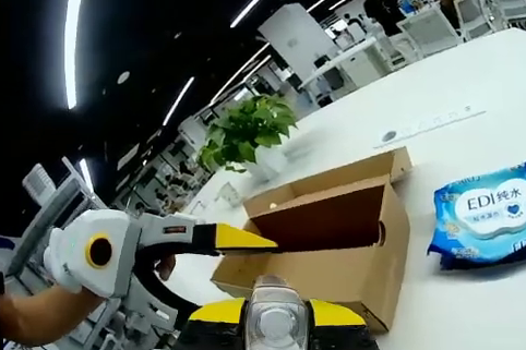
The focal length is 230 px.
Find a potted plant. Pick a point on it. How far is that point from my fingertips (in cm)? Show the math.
Where the fingertips would meet: at (294, 287), depth ≈ 12.8 cm
Potted plant: at (254, 125), depth ≈ 73.0 cm
Forward = object depth - fingertip depth = 73.0 - 12.8 = 60.2 cm
Right of the fingertips ≈ -7.9 cm
Down from the fingertips ≈ -27.5 cm
Distance = sqrt(forward^2 + right^2 + down^2) = sqrt(60.2^2 + (-7.9)^2 + (-27.5)^2) = 66.7 cm
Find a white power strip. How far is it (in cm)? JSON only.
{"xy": [429, 124], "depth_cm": 41.3}
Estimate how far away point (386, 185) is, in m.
0.250
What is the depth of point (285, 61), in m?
5.211
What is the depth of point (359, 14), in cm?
448.4
